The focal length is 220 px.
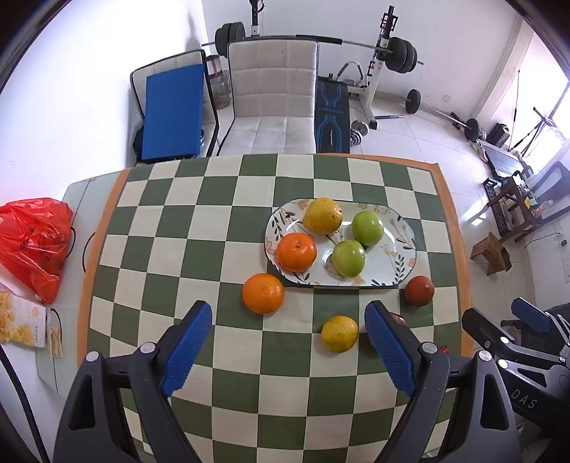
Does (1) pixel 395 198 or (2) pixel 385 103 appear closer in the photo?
(1) pixel 395 198

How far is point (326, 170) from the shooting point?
0.441 meters

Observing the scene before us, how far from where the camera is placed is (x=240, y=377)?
29.2 centimetres

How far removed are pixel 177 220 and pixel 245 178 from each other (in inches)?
6.39

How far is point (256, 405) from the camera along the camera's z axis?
27.4 cm

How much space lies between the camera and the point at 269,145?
0.861 meters

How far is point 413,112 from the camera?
1626mm

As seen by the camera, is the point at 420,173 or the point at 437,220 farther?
the point at 420,173

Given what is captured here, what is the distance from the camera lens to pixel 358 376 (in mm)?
292

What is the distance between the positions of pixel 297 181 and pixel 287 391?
15.16 inches

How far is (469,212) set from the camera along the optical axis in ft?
4.128

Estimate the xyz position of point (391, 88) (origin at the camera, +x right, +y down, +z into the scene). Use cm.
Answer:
(106.2, -156.4, 162.9)

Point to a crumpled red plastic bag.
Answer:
(34, 242)

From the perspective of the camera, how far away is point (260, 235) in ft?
1.256

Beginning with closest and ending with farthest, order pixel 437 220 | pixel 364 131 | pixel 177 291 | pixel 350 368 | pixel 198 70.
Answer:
pixel 350 368, pixel 177 291, pixel 437 220, pixel 198 70, pixel 364 131

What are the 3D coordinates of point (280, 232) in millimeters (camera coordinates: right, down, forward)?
(-11, -17, 373)

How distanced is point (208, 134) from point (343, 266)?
0.923 meters

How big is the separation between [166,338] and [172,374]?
0.018m
